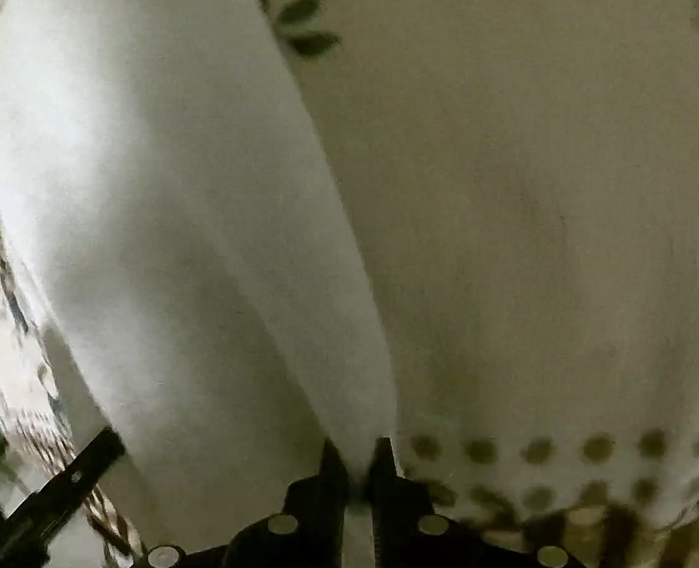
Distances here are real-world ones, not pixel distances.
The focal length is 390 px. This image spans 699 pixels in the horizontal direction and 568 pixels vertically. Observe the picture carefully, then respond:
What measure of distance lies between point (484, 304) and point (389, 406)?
4.6 centimetres

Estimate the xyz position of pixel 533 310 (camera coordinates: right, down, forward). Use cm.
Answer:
(4.7, 0.6, 9.0)

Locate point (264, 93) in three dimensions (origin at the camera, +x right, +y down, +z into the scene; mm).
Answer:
(-27, -61, 110)

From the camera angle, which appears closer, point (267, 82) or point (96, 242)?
point (267, 82)

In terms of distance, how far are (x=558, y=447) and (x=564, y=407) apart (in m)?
0.014

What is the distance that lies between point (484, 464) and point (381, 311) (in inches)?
2.33

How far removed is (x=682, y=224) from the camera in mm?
66

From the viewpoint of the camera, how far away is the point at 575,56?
69mm

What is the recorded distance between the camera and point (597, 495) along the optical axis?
3.57 inches

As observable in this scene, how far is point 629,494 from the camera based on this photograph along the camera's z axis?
8.6 centimetres

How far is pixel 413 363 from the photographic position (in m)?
0.110

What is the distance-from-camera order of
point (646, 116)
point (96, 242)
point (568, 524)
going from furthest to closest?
1. point (96, 242)
2. point (568, 524)
3. point (646, 116)

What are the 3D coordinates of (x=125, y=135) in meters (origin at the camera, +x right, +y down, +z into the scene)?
(-0.100, -0.071, 0.142)

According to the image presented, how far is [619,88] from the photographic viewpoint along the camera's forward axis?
0.217ft

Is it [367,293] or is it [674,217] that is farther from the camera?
[367,293]

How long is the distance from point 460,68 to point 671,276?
0.241 ft

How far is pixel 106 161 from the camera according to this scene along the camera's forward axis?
5.93 inches

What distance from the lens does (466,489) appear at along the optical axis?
0.363 ft

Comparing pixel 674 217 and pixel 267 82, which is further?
pixel 267 82

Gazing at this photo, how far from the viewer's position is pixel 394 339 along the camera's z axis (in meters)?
0.111

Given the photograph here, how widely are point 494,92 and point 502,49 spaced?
1.2 cm

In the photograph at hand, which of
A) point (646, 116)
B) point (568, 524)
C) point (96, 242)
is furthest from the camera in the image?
point (96, 242)
